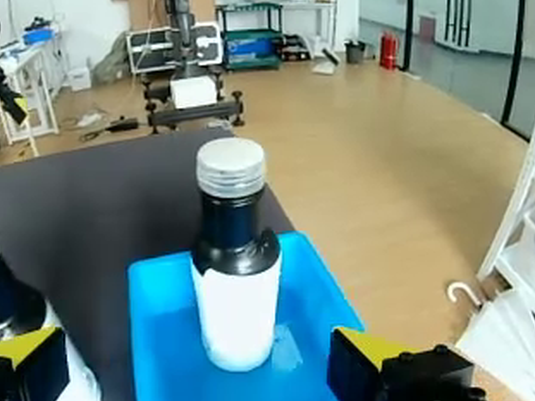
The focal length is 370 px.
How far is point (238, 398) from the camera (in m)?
0.278
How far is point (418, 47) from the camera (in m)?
3.317
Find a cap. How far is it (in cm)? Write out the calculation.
Position in the image: (227, 164)
Edges: (196, 168), (264, 168)
Size in the image = 264 - 196 = 68 px
Physical size ≈ 3.7 cm
Distance from the camera = focal length · physical size / size in the image = 370 · 3.7 / 68 = 20.1 cm
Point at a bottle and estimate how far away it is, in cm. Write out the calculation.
Position in the image: (236, 255)
Edges: (191, 254), (279, 254)
Size in the image = 279 - 191 = 88 px
Physical size ≈ 5.7 cm
Distance from the camera = focal length · physical size / size in the image = 370 · 5.7 / 88 = 24.0 cm
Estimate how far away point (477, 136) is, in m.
2.292
